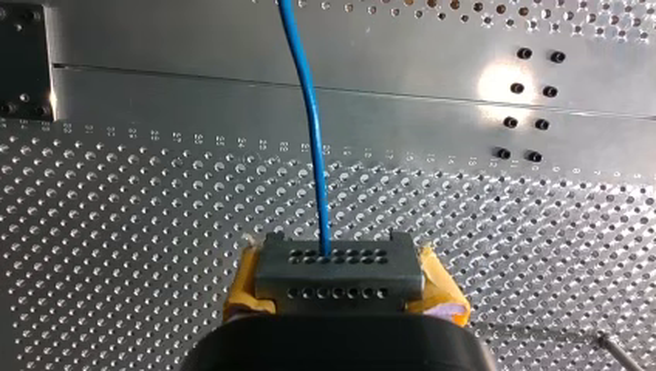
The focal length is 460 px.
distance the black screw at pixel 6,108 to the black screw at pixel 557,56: 0.494 m
